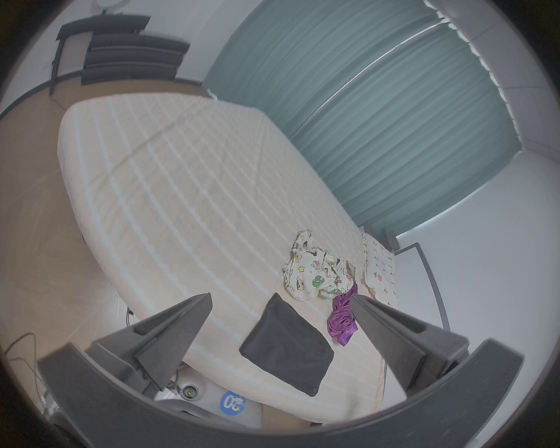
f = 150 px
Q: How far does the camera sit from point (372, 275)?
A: 924 millimetres.
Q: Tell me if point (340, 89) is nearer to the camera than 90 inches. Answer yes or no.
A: Yes.
